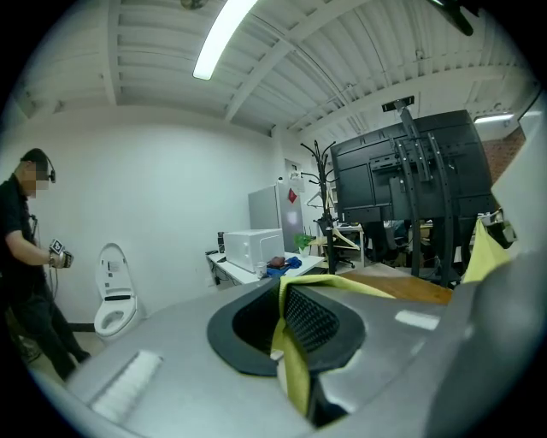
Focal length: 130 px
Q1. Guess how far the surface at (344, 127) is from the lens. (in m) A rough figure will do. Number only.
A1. 2.3

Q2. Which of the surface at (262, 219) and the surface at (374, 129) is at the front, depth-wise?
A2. surface at (262, 219)

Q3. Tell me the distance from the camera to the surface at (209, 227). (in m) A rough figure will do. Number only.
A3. 1.5

